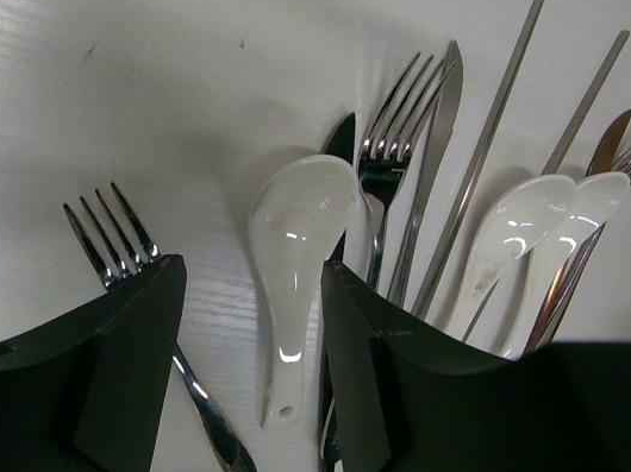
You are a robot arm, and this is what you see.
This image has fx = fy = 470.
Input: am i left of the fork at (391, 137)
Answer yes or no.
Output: yes
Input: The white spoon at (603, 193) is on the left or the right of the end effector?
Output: right
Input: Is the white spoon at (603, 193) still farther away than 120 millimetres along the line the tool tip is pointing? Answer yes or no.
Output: no
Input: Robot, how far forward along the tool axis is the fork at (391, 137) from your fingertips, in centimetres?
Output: 6.8 centimetres
